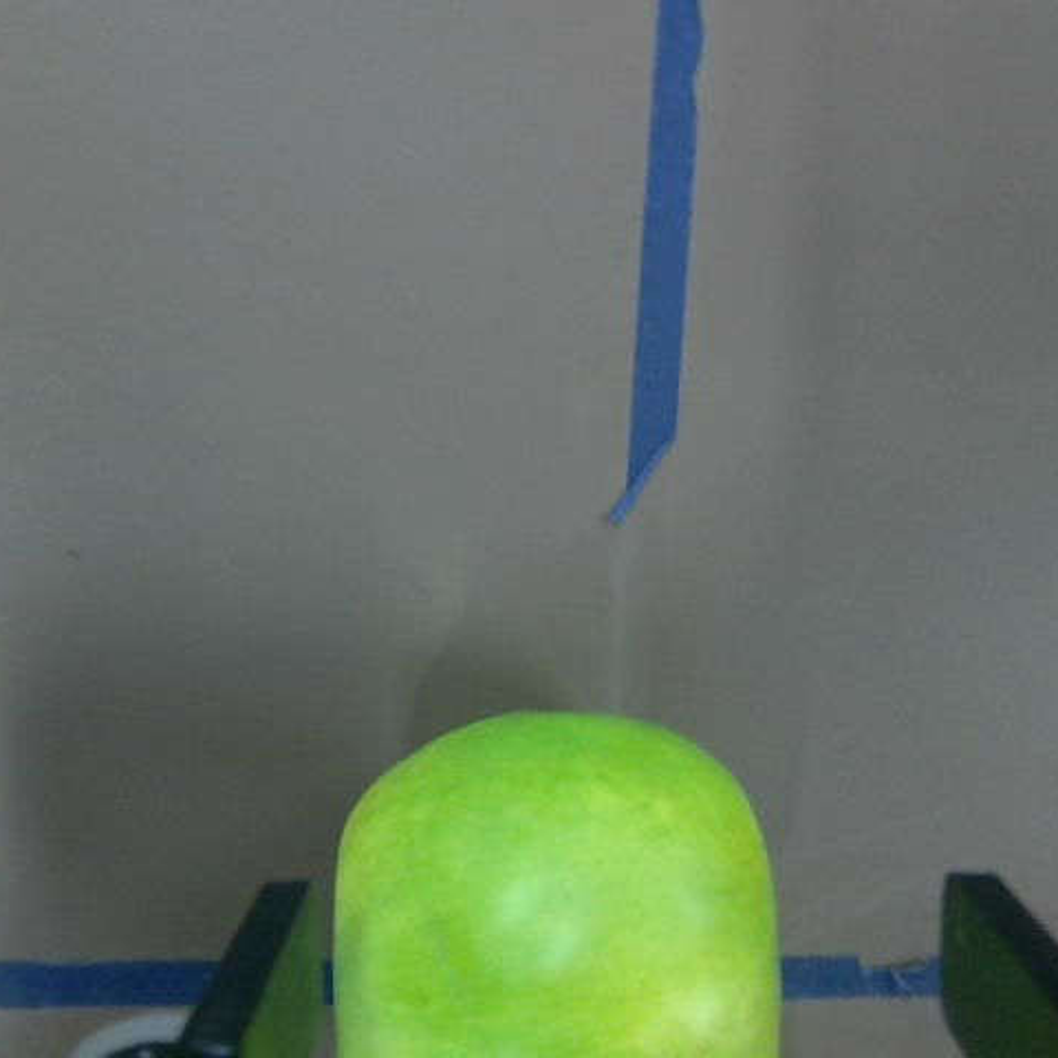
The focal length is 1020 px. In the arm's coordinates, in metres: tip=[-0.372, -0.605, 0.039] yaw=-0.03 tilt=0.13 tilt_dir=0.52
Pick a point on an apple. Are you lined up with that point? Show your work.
Apple: at (560, 882)
Spot straight below the gripper: (623, 899)
Offset right in the picture ≈ -0.010 m
Offset up in the picture ≈ 0.006 m
Picture right, in the arm's axes = (cos(yaw), sin(yaw)) = (cos(-0.03), sin(-0.03)) = (1.000, -0.030)
Picture up, in the arm's axes = (-sin(yaw), cos(yaw)) = (0.030, 1.000)
Move = offset right × picture right + offset up × picture up = -0.010 × (1.000, -0.030) + 0.006 × (0.030, 1.000) = (-0.010, 0.006) m
Target = tip + move = (-0.372, -0.605) + (-0.010, 0.006) = (-0.382, -0.599) m
Distance to move = √((-0.010)² + 0.006²) = 0.012 m
Lined up (within 0.02 m)? 0.012 < 0.02, so yes
